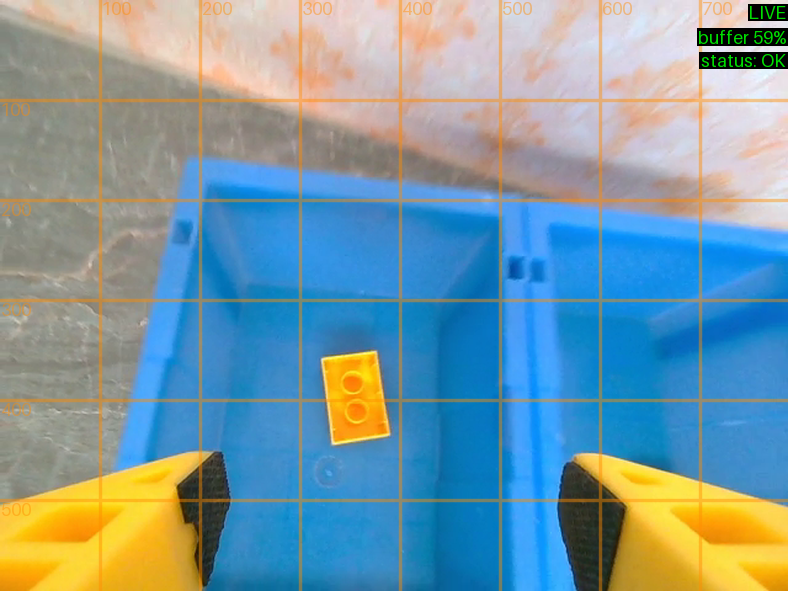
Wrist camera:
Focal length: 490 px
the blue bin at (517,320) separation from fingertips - 12.6 cm
